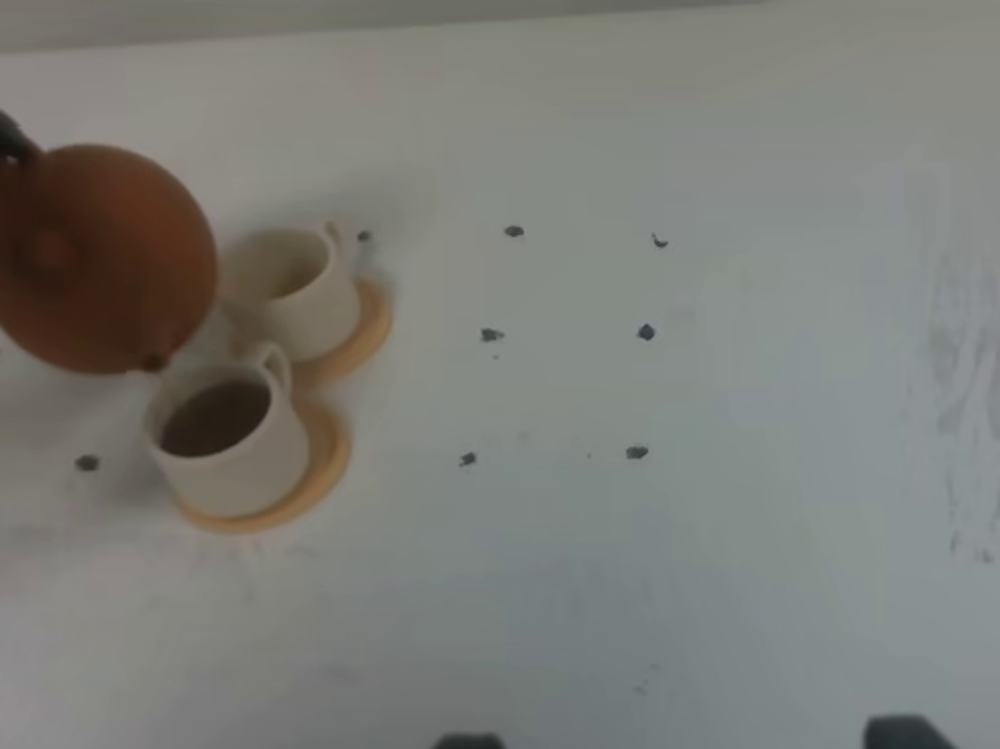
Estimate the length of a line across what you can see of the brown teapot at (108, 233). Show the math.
Actual size ≈ 7.7 cm
Edges: (108, 147), (108, 372)
Apparent size = 372 - 147 = 225 px
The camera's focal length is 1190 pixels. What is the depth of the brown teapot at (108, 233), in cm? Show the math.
Depth = focal length × actual size / apparent size = 1190 × 7.7 / 225 = 40.7 cm
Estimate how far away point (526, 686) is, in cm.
41.7
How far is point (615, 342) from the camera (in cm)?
52.4
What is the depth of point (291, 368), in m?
0.533
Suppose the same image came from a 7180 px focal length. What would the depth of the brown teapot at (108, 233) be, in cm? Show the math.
Depth = focal length × actual size / apparent size = 7180 × 7.7 / 225 = 245.7 cm
